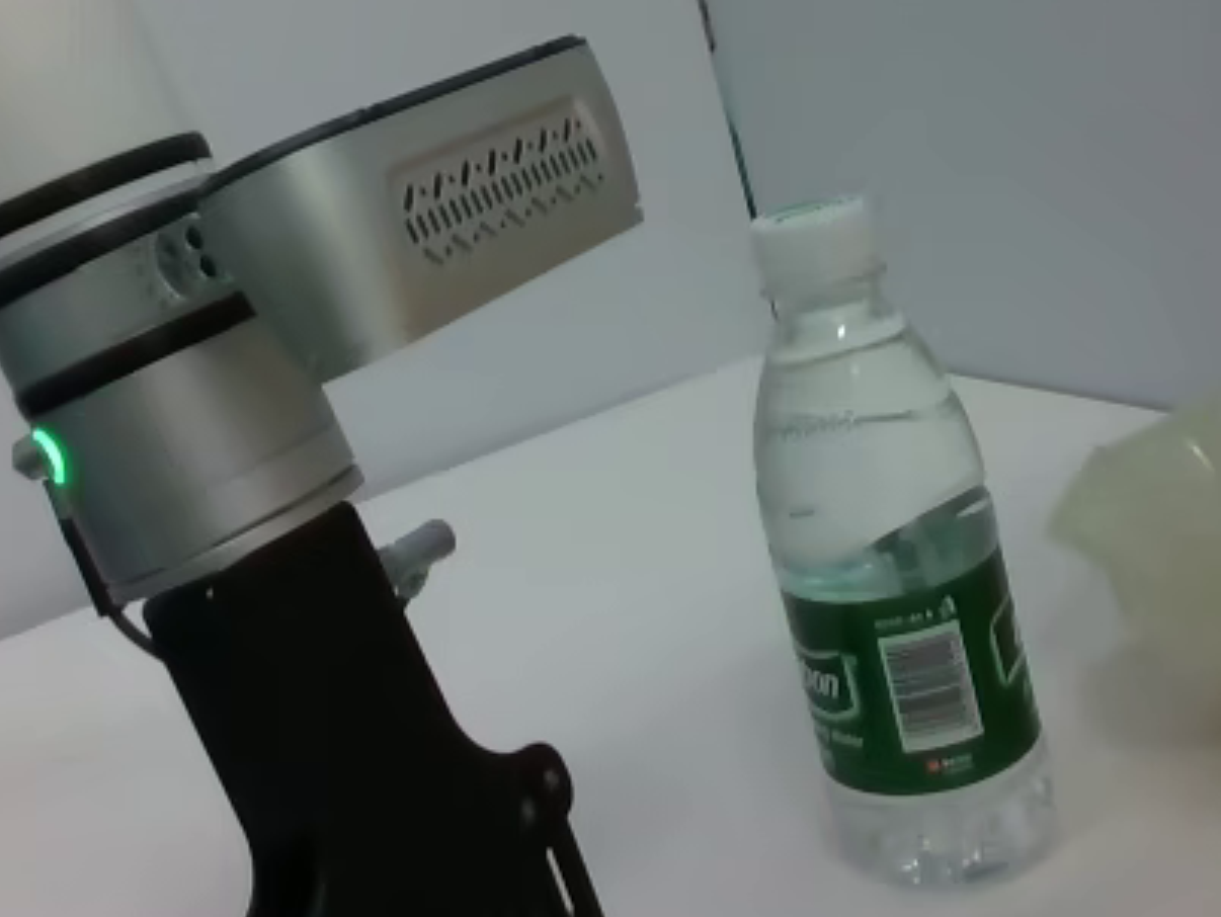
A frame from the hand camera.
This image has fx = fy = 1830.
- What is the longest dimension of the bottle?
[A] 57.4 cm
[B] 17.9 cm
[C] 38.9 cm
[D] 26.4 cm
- B
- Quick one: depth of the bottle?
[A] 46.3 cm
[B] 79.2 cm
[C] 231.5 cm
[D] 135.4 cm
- A
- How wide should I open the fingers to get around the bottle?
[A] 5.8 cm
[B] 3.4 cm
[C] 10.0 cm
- A
